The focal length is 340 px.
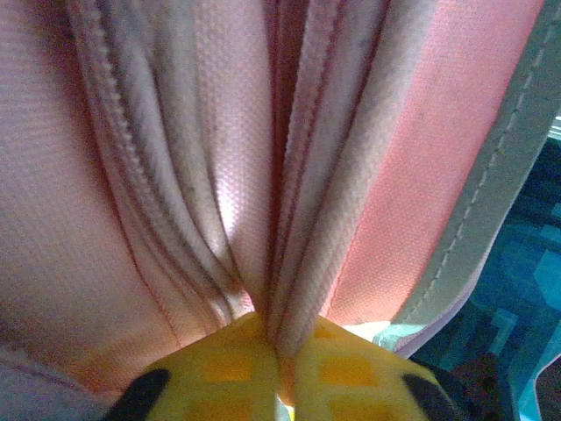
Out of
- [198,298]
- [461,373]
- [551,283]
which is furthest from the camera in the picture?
[551,283]

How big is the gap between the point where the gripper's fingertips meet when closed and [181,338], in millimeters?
34

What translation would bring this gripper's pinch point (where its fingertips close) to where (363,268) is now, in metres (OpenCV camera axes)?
(0.024, -0.017, 0.009)

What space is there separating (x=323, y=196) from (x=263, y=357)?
3.5cm

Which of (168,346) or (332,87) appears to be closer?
(332,87)

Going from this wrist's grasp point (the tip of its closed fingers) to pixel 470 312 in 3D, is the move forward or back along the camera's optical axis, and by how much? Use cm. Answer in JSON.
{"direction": "forward", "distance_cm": 54.0}

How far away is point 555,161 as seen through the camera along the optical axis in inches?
24.46

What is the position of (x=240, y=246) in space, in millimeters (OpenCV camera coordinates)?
(-10, 9, 87)

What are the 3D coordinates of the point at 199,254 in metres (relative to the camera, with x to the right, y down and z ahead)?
(-0.021, 0.011, 0.086)

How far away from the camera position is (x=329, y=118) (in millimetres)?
67

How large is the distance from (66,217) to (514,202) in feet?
2.45

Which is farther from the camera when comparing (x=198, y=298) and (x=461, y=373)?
(x=461, y=373)

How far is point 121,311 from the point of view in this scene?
0.09 metres

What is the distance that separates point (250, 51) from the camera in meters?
0.07

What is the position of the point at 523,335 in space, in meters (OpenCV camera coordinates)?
(0.429, 0.221, 0.594)

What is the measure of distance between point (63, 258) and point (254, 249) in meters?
0.04

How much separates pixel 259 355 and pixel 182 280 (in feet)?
0.11

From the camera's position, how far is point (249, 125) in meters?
0.07

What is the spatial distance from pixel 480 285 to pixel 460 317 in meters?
0.07

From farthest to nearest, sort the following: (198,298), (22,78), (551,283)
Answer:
(551,283) > (198,298) > (22,78)

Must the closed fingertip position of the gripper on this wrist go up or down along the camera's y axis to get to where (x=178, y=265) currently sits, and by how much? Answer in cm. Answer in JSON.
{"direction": "up", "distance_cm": 2.0}

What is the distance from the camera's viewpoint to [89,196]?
79 mm

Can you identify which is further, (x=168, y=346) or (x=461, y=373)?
(x=461, y=373)

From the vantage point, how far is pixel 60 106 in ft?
0.23

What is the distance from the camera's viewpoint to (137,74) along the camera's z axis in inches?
2.50

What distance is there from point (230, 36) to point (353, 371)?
0.07m

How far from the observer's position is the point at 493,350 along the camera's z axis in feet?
2.00
